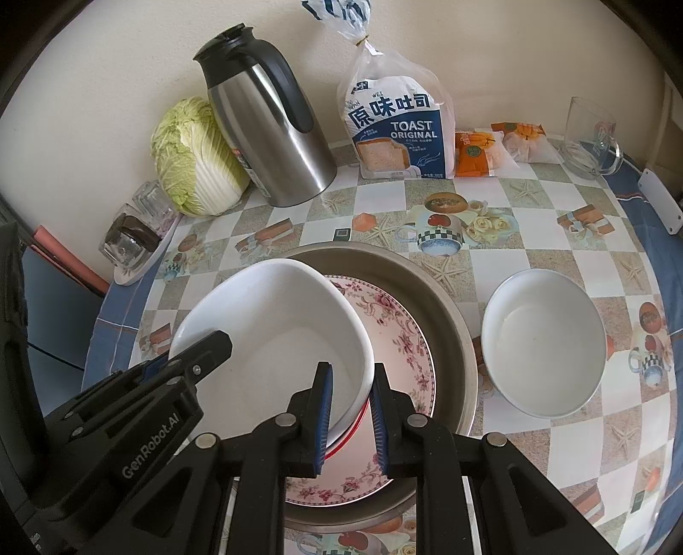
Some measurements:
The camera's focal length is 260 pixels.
Estimate the true distance between the smaller white bowl @ 544,342 and the steel basin @ 448,308. (in millimetres) Answer in a sentence. I'd say 97 millimetres.
How far away does the smaller white bowl @ 544,342 sit from the point where this was shot (millimetres)? Tell me briefly. 171 millimetres from the camera.
Tell me which of the flowered plate @ 397,324 and the large white bowl @ 277,324 is more distant from the lens. Answer in a sentence. It's the flowered plate.
Which object has the greater depth, pixel 375,78 or the steel basin @ 448,308? Answer in a sentence. Pixel 375,78 lies farther out.
From where this photo was taken, how far away is pixel 270,159 (millimetres)? Answer in a sentence. The depth is 298 millimetres.
From this vantage point, how far off is pixel 548,188 (millimetres)? Tell me briefly. 255 millimetres from the camera.
Give me the depth of pixel 327,177. (in millimetres) Answer in a sentence. It's 358 millimetres away.
Camera distance of pixel 535,125 (millimetres)? Tell me briefly. Approximately 261 millimetres.
